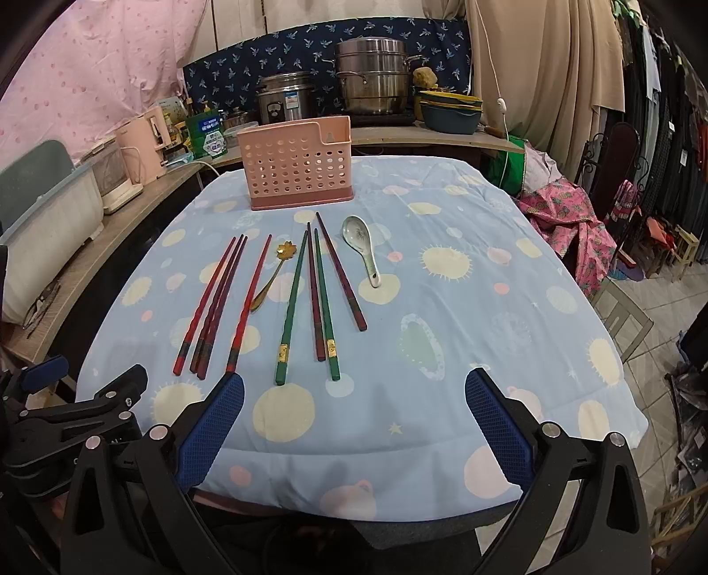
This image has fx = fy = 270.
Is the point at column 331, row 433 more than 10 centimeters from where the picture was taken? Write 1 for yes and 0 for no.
1

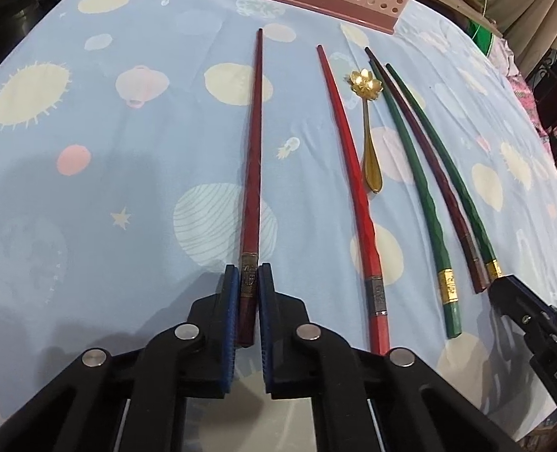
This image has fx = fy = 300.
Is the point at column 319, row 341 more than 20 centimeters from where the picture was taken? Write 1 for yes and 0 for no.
0

